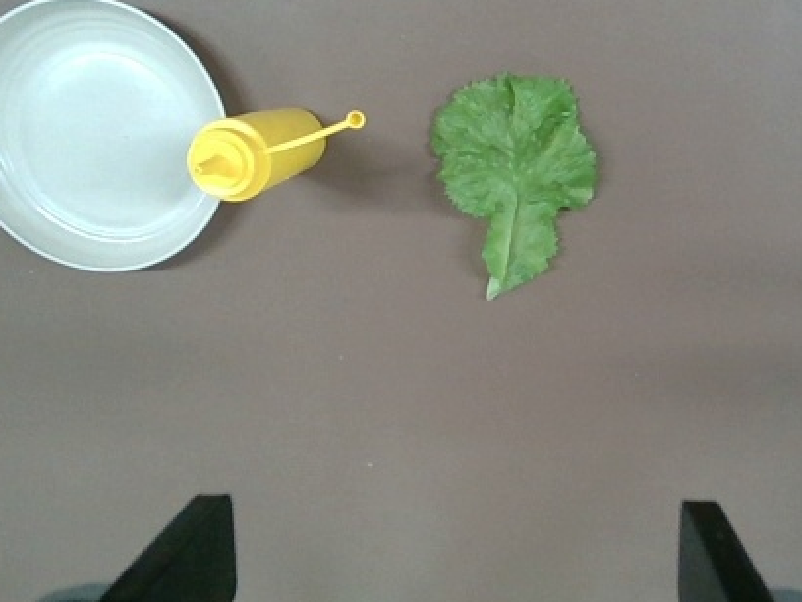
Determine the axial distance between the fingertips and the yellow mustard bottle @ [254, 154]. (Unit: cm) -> Close to 27.2 centimetres.
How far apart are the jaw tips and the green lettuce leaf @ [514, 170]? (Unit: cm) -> approx 41.1 centimetres
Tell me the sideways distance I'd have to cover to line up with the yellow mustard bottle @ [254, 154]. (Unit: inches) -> 5.2 inches left to line up with the yellow mustard bottle @ [254, 154].
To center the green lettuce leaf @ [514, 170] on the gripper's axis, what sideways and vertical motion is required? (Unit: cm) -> The alignment correction needed for the green lettuce leaf @ [514, 170] in the gripper frame is 1.5 centimetres right and 6.5 centimetres up.
